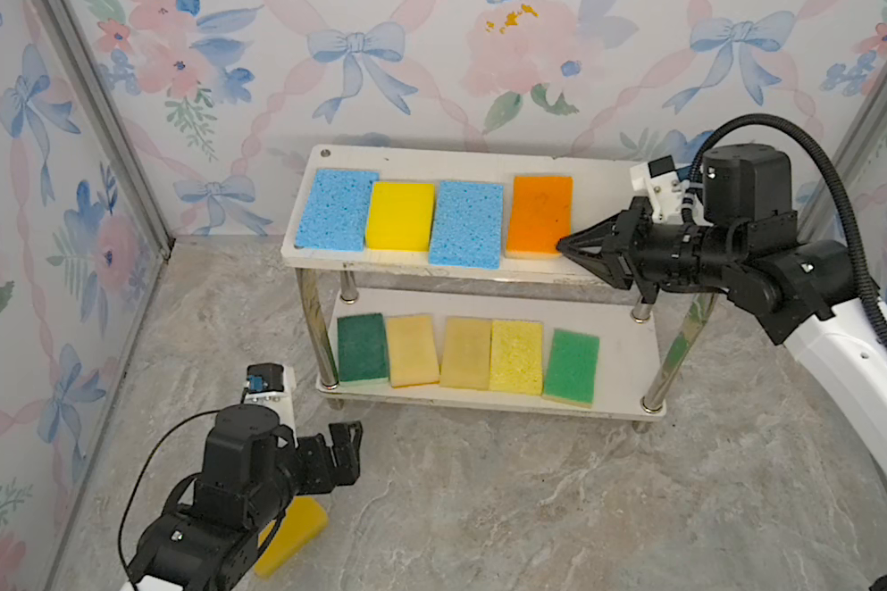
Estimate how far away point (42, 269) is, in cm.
91.2
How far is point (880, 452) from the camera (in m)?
0.481
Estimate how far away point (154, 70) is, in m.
0.999
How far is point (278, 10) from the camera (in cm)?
93.9
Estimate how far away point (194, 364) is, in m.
1.063
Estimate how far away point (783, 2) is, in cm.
92.7
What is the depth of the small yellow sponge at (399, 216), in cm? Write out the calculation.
Endpoints: (366, 216), (432, 216)
Real span ≈ 7.4 cm
Apparent span = 432 - 366 = 66 px
Focal length ≈ 670 px
Depth = focal length × real span / apparent span = 670 × 7.4 / 66 = 75.1 cm
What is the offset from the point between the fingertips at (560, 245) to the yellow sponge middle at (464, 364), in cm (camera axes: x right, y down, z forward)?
-9.5, 14.8, 24.7
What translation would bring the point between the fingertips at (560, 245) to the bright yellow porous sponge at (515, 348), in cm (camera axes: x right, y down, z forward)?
-1.9, 12.6, 26.5
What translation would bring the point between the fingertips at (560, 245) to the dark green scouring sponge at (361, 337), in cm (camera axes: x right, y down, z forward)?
-24.9, 10.9, 27.7
